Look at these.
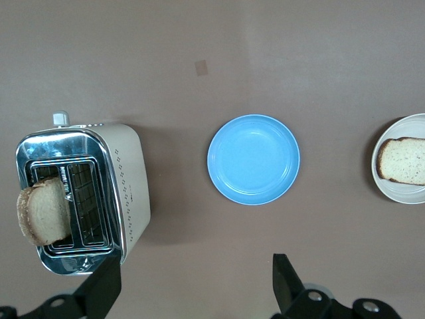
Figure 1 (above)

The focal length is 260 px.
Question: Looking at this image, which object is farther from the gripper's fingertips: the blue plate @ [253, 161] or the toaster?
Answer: the blue plate

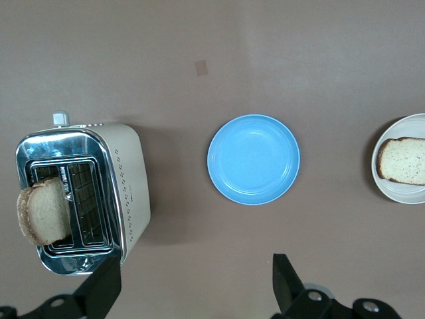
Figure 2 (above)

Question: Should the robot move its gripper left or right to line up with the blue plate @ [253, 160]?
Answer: right

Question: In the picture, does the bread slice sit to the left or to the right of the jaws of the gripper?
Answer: left

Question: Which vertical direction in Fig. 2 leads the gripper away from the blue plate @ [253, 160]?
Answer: down

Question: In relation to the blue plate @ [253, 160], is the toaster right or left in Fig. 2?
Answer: left

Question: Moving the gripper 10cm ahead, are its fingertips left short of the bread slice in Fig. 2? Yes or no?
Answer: yes

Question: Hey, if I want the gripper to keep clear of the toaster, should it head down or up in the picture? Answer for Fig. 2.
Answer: down

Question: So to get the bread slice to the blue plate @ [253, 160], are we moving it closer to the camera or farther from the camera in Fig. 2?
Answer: farther

